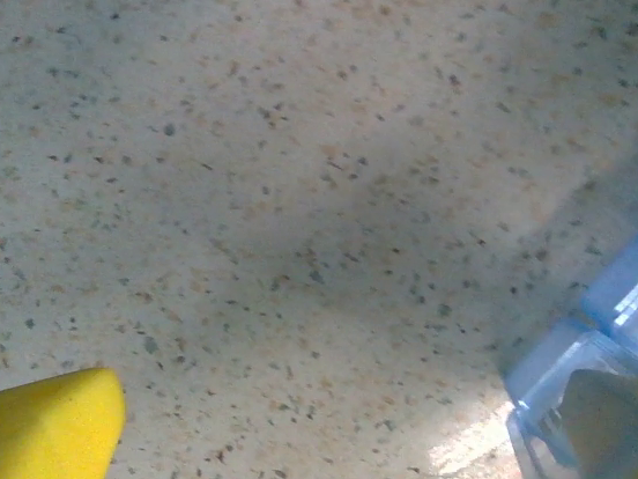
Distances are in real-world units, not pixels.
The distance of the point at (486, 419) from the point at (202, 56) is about 12.6 centimeters.
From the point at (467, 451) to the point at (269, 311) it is 6.8 centimeters.
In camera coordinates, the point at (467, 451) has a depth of 12.5 centimeters.
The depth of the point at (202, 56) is 12.1 centimeters.
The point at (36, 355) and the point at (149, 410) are 3.9 centimeters apart.
